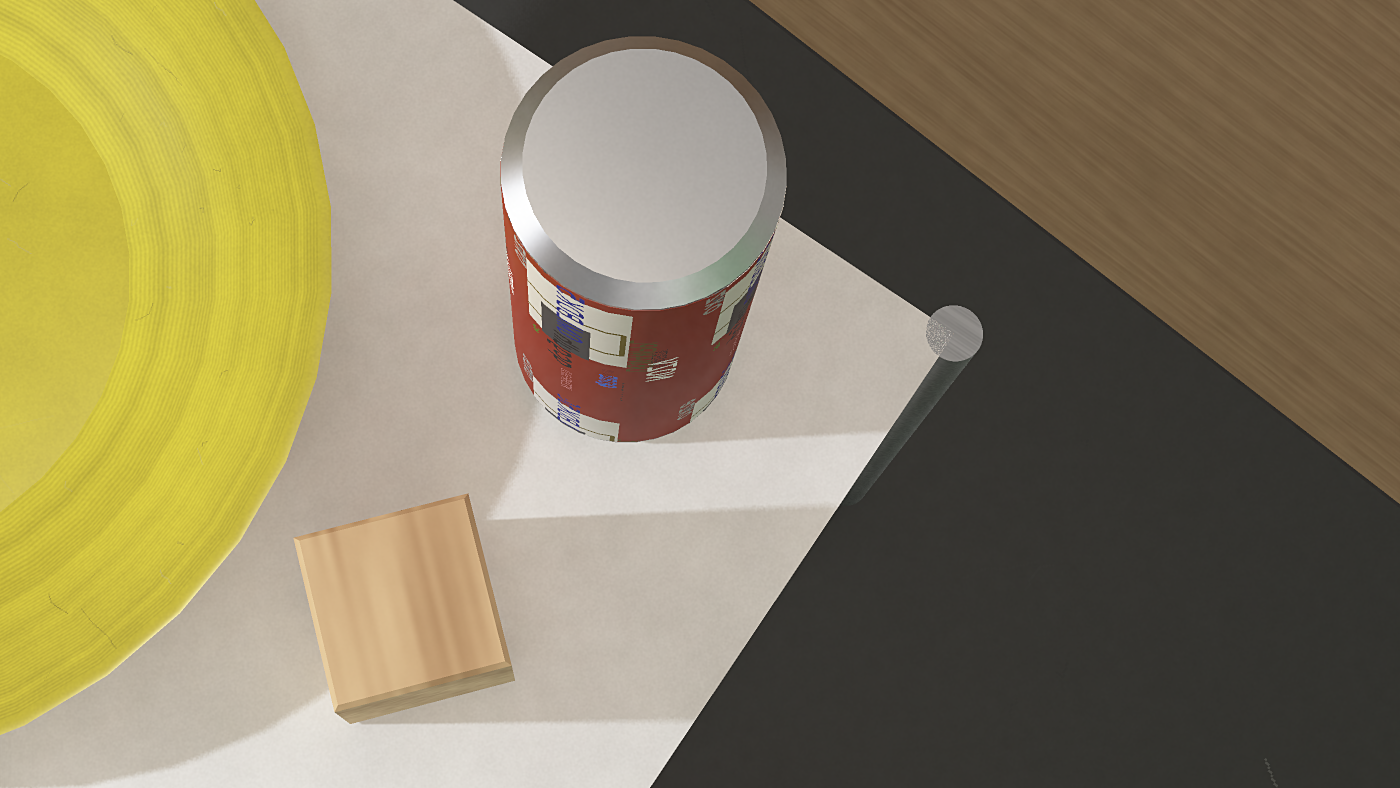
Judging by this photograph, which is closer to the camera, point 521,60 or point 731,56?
point 521,60

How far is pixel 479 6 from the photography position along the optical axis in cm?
78.0

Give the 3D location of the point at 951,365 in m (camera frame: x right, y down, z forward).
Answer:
(0.062, -0.007, 0.546)

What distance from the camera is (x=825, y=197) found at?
773 mm

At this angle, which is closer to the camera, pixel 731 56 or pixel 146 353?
pixel 146 353

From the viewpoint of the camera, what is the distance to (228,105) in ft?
1.727

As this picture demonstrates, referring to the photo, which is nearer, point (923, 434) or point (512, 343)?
point (512, 343)

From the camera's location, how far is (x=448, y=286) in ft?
1.766

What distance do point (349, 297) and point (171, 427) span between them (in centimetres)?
5.3

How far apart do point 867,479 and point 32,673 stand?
0.292m

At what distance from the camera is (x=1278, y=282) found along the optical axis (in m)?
1.696

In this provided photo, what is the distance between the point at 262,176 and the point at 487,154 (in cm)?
5.6

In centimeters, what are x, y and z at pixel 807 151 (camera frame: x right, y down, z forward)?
(3.7, -8.5, 77.6)

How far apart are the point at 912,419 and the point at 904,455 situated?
146 millimetres

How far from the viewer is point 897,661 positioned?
73.9 centimetres

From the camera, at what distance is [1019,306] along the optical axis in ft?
2.521

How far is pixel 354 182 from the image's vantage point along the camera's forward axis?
0.542 m
